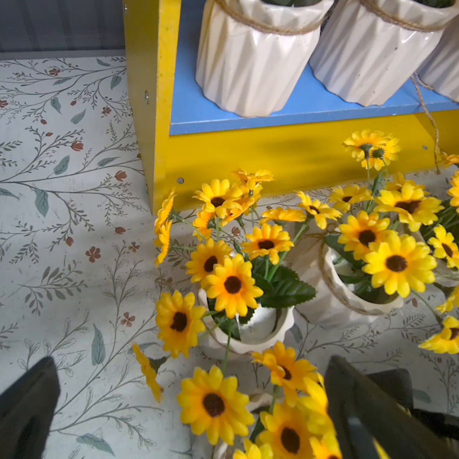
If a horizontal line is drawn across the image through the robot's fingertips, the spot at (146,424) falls below it.
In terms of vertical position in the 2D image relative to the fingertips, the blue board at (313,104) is further up.
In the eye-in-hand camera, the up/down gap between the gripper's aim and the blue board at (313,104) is 6 cm up.
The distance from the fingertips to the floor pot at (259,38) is 19 cm.
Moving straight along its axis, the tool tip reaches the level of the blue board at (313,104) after 21 cm.
